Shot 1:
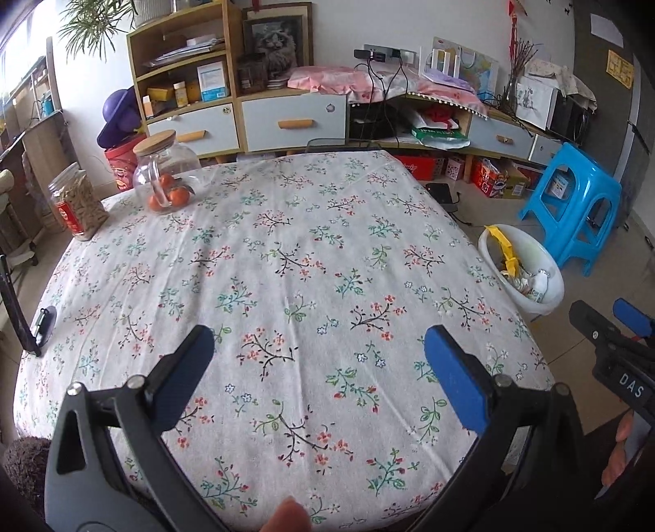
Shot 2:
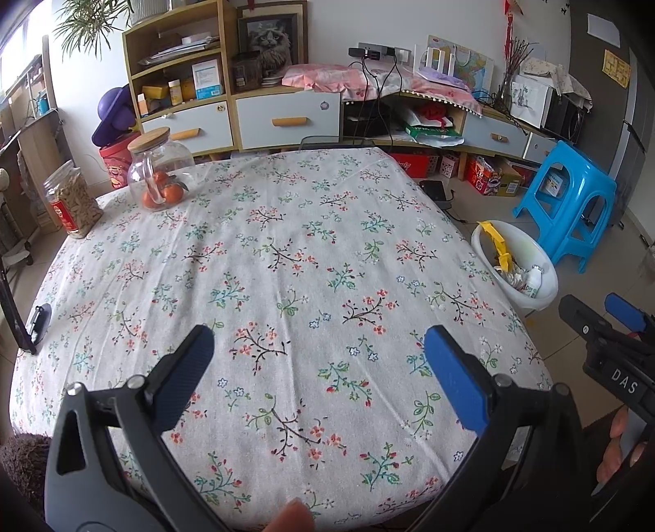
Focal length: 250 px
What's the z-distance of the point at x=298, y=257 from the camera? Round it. 30 centimetres
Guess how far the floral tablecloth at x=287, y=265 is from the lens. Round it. 29 centimetres
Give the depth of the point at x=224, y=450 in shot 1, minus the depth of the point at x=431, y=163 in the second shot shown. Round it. -92 centimetres
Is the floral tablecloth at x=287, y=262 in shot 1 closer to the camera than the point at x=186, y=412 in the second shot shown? no
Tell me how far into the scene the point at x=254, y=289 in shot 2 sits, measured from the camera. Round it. 27 centimetres
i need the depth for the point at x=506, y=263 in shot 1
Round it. 31 centimetres
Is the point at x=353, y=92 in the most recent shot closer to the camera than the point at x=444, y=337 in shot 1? no
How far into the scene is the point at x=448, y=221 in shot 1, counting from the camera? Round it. 36 centimetres
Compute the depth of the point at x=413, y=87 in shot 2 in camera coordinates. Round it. 76 centimetres
